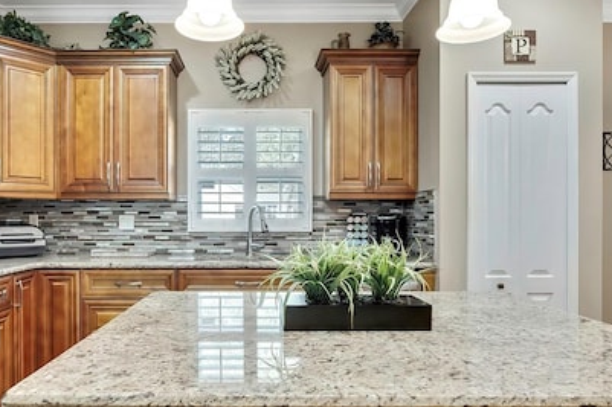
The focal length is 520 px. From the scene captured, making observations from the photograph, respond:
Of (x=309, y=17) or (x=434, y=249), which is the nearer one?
(x=434, y=249)

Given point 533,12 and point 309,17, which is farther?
point 309,17

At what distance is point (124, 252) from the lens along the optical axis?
3.93 m

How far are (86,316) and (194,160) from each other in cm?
140

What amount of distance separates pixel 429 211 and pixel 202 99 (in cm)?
191

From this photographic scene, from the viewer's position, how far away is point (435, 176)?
3.30m

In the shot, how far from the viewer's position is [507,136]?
3249mm

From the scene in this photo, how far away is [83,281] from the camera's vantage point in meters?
3.22

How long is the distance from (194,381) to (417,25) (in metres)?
3.27

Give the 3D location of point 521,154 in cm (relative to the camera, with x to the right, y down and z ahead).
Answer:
(130, -30, 327)

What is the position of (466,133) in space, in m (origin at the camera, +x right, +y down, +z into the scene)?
(0.97, -0.43, 3.23)

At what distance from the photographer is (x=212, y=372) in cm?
101

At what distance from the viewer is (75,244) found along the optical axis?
3900 millimetres

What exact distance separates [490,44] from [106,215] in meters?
2.96

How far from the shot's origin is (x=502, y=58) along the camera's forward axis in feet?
10.7

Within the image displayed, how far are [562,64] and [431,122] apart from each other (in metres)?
0.85

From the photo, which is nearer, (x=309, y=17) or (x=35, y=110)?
(x=35, y=110)

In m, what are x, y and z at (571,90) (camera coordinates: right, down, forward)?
(1.61, -0.69, 3.28)

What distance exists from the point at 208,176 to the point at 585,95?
2605 mm

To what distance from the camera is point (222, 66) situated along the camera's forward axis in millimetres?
3923

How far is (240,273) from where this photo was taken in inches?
131
